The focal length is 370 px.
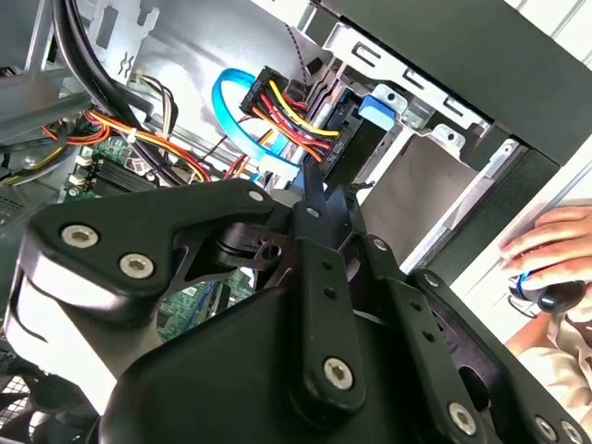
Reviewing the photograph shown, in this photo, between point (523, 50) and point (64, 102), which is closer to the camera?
point (523, 50)

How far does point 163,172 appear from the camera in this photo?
0.266 m

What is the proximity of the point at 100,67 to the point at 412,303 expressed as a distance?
20.5 cm

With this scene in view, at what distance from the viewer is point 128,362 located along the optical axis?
64mm

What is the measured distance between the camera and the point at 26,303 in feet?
0.241

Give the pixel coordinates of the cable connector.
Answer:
(263, 89)

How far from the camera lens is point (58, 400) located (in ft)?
1.055

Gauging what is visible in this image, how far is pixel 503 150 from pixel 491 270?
278 mm

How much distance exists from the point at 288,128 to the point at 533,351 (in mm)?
613

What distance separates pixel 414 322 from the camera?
0.282 feet

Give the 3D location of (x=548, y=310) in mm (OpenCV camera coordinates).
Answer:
(258, 92, 369)

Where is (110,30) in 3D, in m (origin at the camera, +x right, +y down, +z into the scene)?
(-0.122, -0.125, 0.240)

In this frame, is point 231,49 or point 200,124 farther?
point 200,124

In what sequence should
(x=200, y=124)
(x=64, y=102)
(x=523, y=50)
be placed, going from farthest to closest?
(x=200, y=124)
(x=64, y=102)
(x=523, y=50)

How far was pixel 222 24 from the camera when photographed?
0.956 ft

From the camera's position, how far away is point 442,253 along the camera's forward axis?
186 millimetres

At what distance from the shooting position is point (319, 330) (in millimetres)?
70

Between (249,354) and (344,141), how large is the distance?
134 millimetres
